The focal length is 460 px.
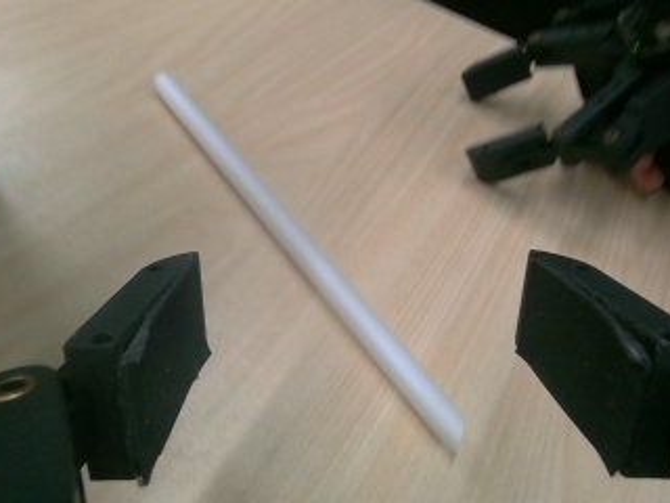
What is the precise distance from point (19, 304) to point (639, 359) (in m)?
0.19

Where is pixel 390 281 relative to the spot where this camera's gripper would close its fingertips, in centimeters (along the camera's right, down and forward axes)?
(1.9, 0.6, 9.1)

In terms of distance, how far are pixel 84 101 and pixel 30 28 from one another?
0.08 m

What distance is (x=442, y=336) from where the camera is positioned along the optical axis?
19.3 cm

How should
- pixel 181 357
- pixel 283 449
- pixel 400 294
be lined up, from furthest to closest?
pixel 400 294 → pixel 283 449 → pixel 181 357

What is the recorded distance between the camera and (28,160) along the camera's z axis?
20.5 cm

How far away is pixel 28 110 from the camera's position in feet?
0.73

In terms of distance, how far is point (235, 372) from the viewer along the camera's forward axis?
0.17 meters

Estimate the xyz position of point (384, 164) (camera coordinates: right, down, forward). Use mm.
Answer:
(27, -48, 253)

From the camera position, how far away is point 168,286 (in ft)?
0.27

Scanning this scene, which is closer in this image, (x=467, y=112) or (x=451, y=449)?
(x=451, y=449)

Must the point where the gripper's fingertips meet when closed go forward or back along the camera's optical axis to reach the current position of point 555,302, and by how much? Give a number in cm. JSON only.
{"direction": "back", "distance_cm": 2.5}

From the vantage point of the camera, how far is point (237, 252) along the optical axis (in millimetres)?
197

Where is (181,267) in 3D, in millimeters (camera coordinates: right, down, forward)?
(-31, 3, 89)

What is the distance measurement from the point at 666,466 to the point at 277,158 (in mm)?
204

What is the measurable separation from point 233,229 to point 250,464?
0.327 feet

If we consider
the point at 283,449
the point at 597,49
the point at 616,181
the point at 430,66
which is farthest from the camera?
the point at 430,66

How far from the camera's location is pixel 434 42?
35.6 centimetres

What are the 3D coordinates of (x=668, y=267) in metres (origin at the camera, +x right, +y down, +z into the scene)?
(0.177, 0.008, 0.246)

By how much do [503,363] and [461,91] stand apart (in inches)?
8.07

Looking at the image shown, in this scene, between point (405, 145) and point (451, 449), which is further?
point (405, 145)

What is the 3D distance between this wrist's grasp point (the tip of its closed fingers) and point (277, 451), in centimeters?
7.5

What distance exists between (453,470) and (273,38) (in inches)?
11.20

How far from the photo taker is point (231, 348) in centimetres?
17.0

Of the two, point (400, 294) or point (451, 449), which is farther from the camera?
point (400, 294)

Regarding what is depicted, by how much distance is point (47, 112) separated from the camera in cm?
22.6

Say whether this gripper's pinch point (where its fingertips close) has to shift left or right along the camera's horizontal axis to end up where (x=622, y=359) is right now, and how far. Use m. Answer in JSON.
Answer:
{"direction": "right", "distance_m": 0.039}
